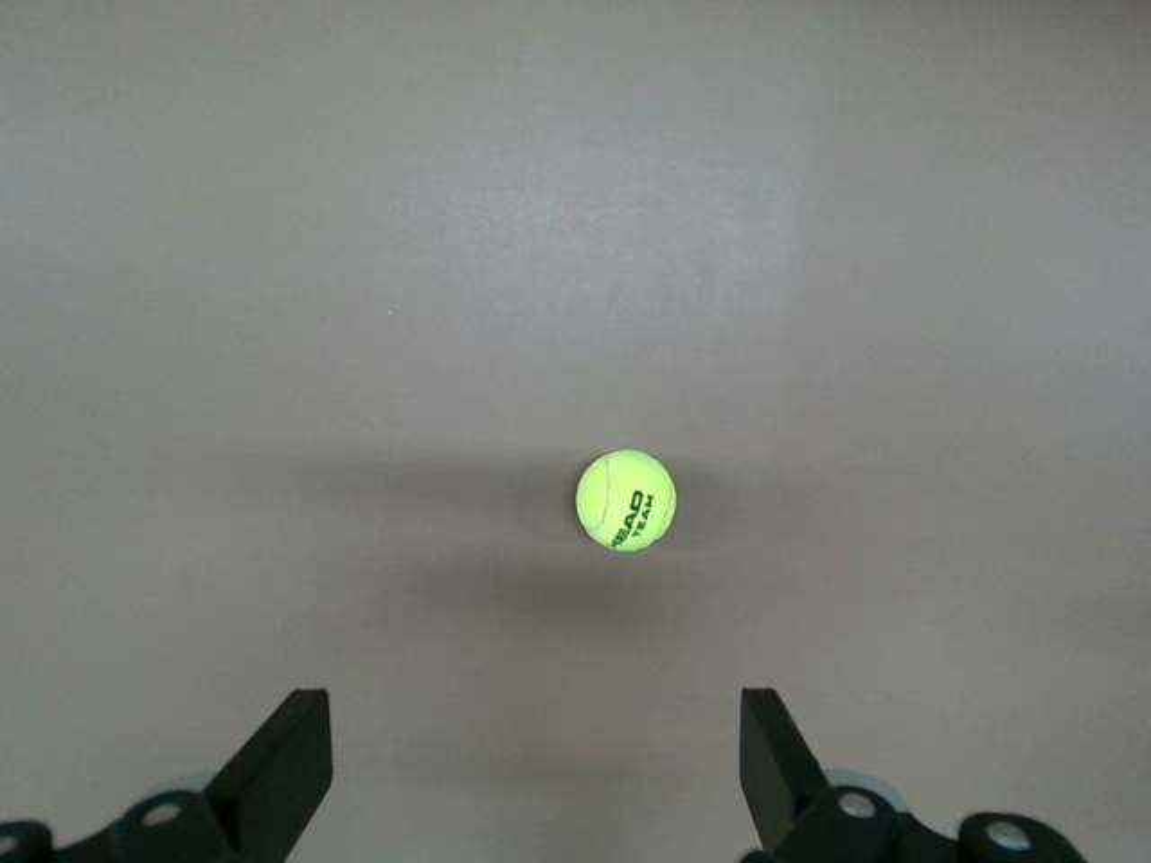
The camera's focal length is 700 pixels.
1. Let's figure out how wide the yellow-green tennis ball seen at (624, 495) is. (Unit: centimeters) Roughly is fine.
For the yellow-green tennis ball seen at (624, 495), the width is 7 centimeters.
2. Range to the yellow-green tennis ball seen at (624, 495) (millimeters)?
The distance between the lens and the yellow-green tennis ball seen at (624, 495) is 470 millimeters.
